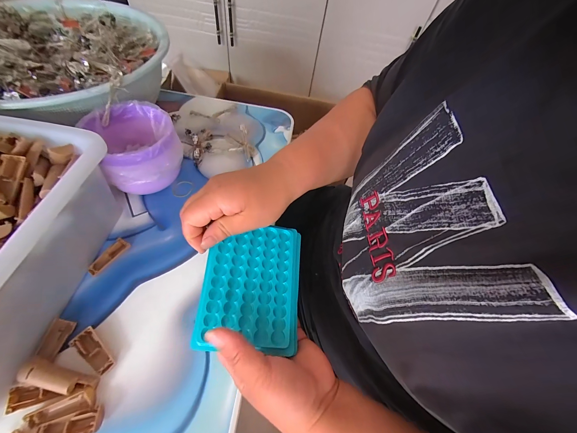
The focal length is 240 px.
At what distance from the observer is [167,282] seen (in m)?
0.297

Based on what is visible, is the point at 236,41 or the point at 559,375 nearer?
the point at 559,375

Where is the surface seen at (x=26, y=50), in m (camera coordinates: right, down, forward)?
(-0.362, -0.229, 0.334)

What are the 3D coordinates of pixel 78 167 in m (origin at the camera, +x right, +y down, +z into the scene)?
(-0.204, -0.047, 0.235)

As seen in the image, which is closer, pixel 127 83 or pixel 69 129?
pixel 69 129

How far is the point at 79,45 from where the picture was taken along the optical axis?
14.51 inches

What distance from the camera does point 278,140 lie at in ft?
1.515

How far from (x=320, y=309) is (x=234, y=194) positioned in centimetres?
21.2

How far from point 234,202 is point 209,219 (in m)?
0.029

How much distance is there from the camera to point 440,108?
196mm

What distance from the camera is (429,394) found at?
0.537 ft

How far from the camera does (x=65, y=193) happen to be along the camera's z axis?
22.1cm

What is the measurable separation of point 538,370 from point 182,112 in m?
0.548

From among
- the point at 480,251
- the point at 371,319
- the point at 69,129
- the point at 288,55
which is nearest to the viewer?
the point at 480,251

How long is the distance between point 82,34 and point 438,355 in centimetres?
58.0

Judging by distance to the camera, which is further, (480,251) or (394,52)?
(394,52)

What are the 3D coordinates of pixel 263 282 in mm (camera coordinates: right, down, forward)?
(-26, 68, 247)

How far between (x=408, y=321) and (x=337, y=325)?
0.170 m

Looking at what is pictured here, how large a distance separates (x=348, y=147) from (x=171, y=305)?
28.6cm

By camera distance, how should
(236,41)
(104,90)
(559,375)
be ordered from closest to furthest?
(559,375) → (104,90) → (236,41)

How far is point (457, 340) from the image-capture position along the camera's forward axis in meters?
0.150

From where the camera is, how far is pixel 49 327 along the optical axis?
0.830ft

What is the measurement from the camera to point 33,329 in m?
0.241
